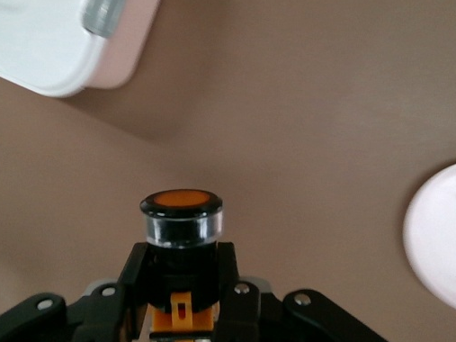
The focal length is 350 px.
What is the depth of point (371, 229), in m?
0.44
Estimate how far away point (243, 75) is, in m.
0.49
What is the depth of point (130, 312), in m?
0.12
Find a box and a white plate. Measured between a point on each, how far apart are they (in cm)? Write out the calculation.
Box: at (43, 2), depth ≈ 39.1 cm
White plate: at (449, 216), depth ≈ 41.5 cm
Gap in the image plane ≈ 53.7 cm
Depth gap = 41.5 - 39.1 = 2.4 cm
Straight-line distance = √(gap in the image plane² + depth gap²) = √(53.7² + 2.4²) = 53.8 cm
